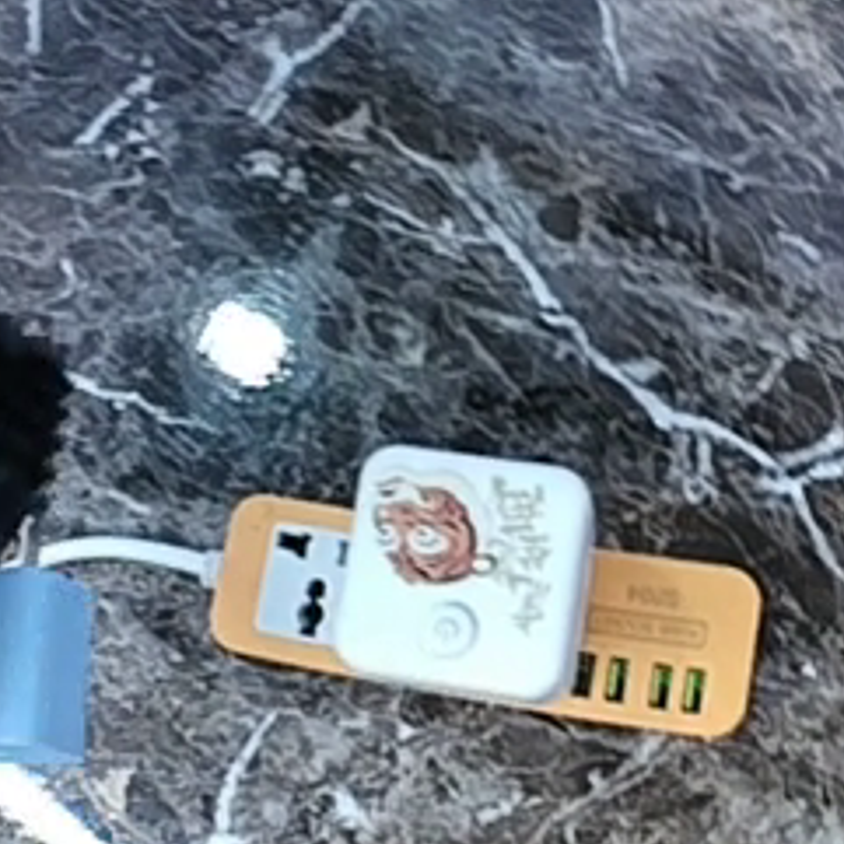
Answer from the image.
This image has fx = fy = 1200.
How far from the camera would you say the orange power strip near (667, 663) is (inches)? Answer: 12.8 in
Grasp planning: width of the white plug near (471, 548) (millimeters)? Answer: 58 mm
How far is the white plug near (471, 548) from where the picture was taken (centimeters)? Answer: 28.1 cm
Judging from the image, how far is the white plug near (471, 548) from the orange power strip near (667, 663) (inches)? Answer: 3.2 in
